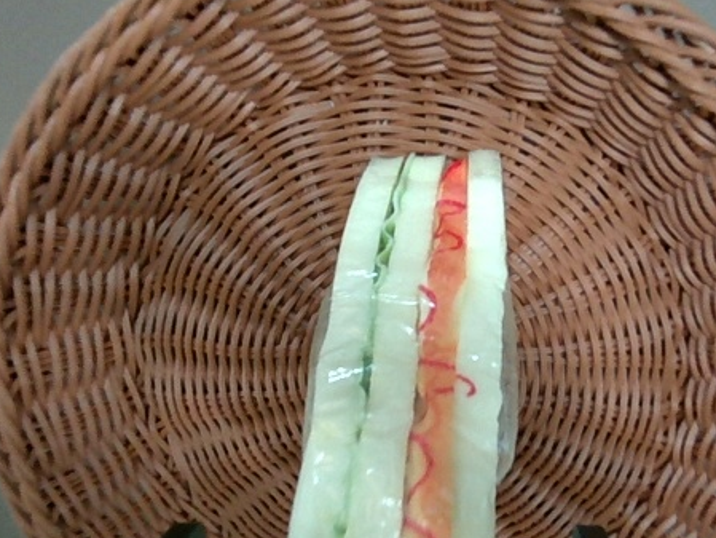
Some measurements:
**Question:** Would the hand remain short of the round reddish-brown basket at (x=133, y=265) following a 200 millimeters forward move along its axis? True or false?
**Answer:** False

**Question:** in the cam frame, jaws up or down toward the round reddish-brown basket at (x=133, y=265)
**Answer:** Up

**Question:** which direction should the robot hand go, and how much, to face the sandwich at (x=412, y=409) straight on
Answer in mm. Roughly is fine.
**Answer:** Right: 5 millimeters, up: 36 millimeters

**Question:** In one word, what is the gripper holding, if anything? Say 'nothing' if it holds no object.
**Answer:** Nothing

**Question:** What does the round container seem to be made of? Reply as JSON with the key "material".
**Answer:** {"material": "wicker"}

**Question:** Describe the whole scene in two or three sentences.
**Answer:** A round, reddish-brown woven basket fills most of the view, seen from above. Inside it lies what looks like a sandwich in shiny clear wrapping, with pale layers, a ruffled green strip and an orange-red filling with red squiggles. A plain greyish surface shows at the corners beyond the basket's rim.

